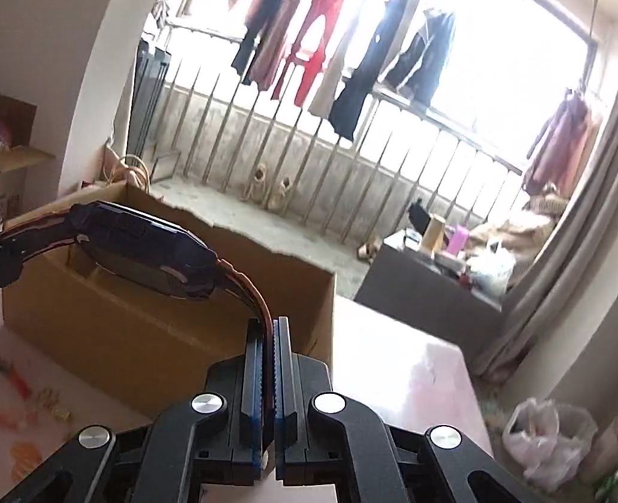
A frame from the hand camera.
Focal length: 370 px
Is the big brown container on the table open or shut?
It is open at the top.
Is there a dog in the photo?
No, there isn't.
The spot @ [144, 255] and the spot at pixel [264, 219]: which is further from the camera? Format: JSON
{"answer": "spot at pixel [264, 219]"}
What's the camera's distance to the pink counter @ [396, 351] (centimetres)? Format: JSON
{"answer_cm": 56.7}
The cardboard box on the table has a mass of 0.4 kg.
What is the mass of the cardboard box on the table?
The cardboard box has a mass of 0.4 kg.
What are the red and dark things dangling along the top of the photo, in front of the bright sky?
They are clothes hung up on a line or rail.
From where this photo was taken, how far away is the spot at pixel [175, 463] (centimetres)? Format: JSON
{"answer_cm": 6.0}
